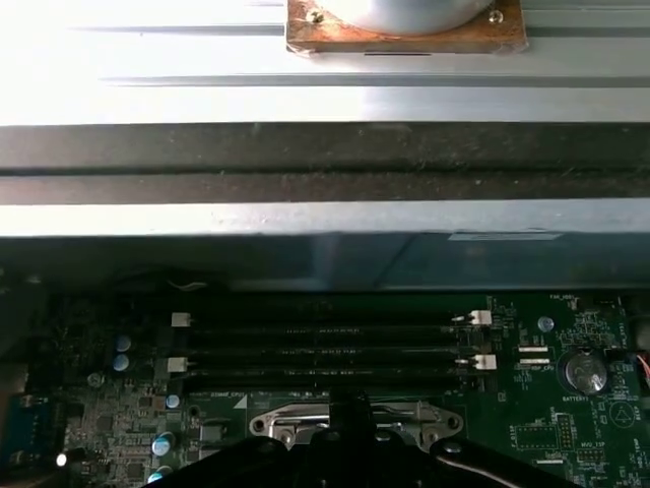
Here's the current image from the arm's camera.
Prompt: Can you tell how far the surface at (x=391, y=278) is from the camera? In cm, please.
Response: From where the picture was taken, the surface at (x=391, y=278) is about 17.3 cm away.

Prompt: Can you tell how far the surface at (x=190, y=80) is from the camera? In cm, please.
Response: From where the picture was taken, the surface at (x=190, y=80) is about 25.8 cm away.

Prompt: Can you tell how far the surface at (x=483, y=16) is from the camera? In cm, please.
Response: From where the picture was taken, the surface at (x=483, y=16) is about 26.3 cm away.

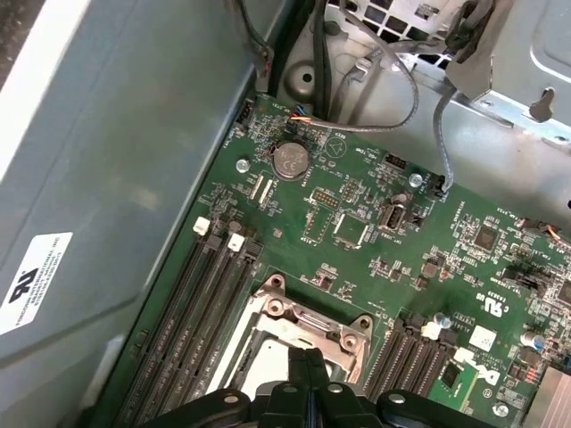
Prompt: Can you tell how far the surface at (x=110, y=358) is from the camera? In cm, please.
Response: From where the picture was taken, the surface at (x=110, y=358) is about 20.0 cm away.

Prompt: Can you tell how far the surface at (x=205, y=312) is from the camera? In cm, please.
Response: From where the picture was taken, the surface at (x=205, y=312) is about 20.0 cm away.

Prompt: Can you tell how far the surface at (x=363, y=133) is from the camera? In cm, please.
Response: From where the picture was taken, the surface at (x=363, y=133) is about 21.9 cm away.

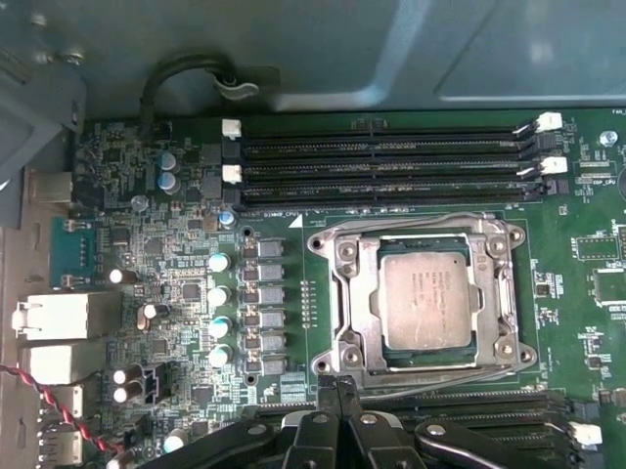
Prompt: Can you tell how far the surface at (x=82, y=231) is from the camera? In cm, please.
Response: From where the picture was taken, the surface at (x=82, y=231) is about 17.6 cm away.

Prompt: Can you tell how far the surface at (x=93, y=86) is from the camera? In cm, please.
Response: From where the picture was taken, the surface at (x=93, y=86) is about 15.4 cm away.

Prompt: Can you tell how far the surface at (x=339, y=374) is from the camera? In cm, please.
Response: From where the picture was taken, the surface at (x=339, y=374) is about 17.2 cm away.

